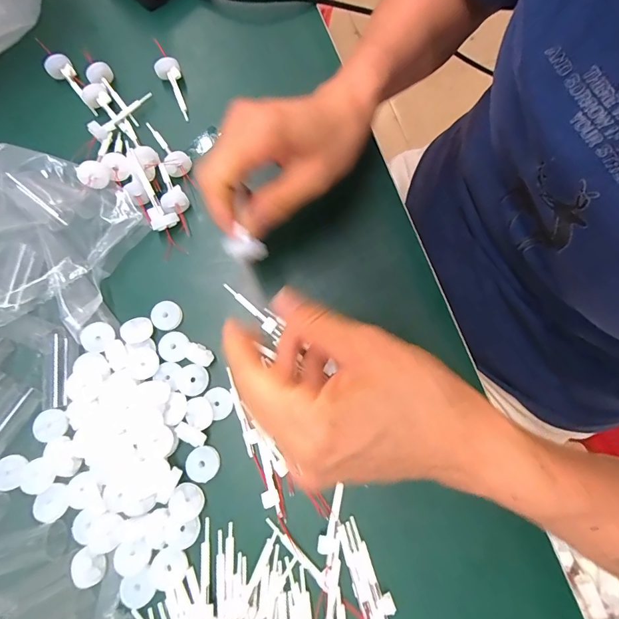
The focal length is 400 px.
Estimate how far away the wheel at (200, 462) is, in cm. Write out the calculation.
Edges: (203, 445), (203, 484)
Real size ≈ 2.5 cm
Apparent size = 484 − 445 = 39 px
Depth = focal length × real size ÷ apparent size = 400 × 2.5 ÷ 39 = 25.6 cm
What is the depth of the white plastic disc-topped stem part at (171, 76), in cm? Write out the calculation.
Edges: (154, 41), (188, 121)
Real size ≈ 7.6 cm
Apparent size = √((188 − 154)² + (121 − 41)²) = 87 px
Depth = focal length × real size ÷ apparent size = 400 × 7.6 ÷ 87 = 34.9 cm
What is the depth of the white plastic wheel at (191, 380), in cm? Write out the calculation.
Edges: (191, 363), (191, 397)
Real size ≈ 2.3 cm
Apparent size = 397 − 363 = 34 px
Depth = focal length × real size ÷ apparent size = 400 × 2.3 ÷ 34 = 27.1 cm
